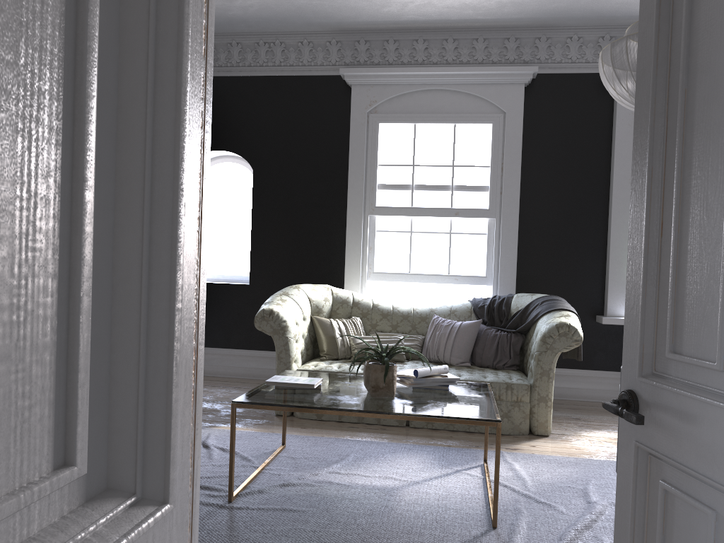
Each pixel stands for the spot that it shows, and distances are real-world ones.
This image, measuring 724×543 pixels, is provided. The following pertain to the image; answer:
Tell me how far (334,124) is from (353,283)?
1.81 m

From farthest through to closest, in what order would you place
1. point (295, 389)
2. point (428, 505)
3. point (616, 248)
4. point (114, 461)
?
point (616, 248)
point (295, 389)
point (428, 505)
point (114, 461)

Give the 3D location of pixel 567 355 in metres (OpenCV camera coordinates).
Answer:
(1.90, 0.66, 5.79)

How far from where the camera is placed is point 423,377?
13.0 ft

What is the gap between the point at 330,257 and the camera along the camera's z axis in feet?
23.2

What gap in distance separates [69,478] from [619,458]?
1493 millimetres

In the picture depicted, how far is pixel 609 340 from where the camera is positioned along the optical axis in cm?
663

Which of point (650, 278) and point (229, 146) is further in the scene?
point (229, 146)

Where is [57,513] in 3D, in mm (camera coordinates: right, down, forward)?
(-273, 206, 561)

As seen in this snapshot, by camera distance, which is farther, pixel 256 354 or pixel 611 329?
pixel 256 354

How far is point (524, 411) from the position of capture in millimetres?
5145

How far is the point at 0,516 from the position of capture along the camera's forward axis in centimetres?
48

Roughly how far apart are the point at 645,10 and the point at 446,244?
17.1ft

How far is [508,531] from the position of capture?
319 centimetres

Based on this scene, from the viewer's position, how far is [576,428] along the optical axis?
17.9ft

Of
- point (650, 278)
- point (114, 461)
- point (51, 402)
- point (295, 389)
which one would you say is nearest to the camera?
point (51, 402)

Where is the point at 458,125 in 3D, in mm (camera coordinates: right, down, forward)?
(1037, -1703, 6734)

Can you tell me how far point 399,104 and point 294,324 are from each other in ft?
9.19

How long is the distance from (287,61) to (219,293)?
2.73m

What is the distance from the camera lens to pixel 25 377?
0.51 metres

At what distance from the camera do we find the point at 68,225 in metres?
0.56

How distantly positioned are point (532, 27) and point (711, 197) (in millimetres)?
5846

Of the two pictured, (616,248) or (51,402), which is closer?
(51,402)
